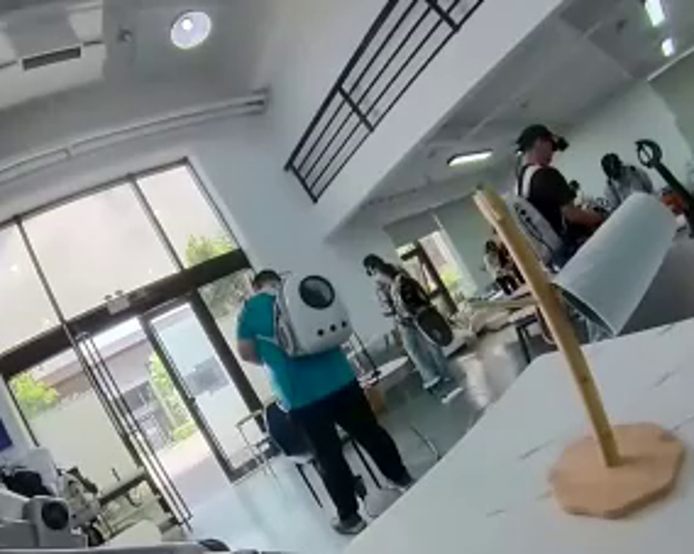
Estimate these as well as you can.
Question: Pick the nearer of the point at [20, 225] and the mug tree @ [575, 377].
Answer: The mug tree @ [575, 377].

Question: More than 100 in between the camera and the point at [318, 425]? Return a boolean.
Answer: False

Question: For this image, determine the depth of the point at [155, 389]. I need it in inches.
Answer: 144.8 in.

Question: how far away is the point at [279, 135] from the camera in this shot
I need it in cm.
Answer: 556.8 cm.

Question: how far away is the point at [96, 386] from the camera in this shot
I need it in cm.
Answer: 330.1 cm.

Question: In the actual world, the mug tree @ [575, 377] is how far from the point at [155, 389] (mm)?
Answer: 4251 mm.

